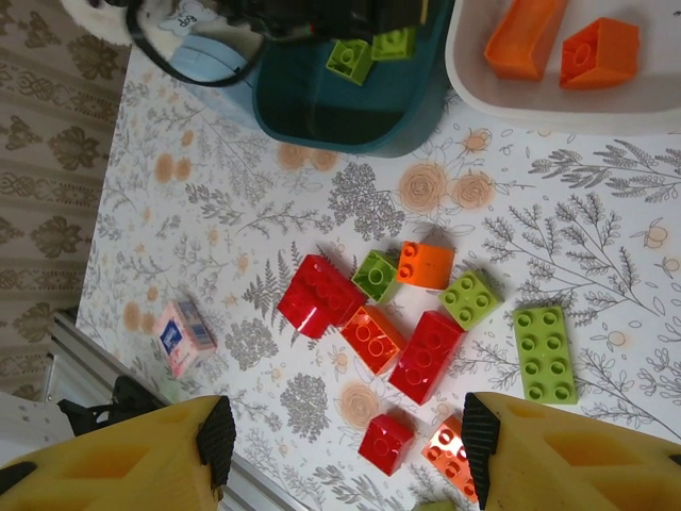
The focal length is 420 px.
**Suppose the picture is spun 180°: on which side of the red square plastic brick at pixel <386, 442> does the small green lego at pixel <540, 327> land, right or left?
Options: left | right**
left

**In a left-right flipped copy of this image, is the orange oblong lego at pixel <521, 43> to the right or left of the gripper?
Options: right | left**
left

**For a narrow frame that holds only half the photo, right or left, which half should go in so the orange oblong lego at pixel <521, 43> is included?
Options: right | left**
right

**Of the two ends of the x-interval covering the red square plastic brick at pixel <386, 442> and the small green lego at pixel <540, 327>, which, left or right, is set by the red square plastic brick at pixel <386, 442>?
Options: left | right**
left

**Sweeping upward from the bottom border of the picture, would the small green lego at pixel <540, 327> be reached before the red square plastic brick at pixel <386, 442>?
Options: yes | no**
no

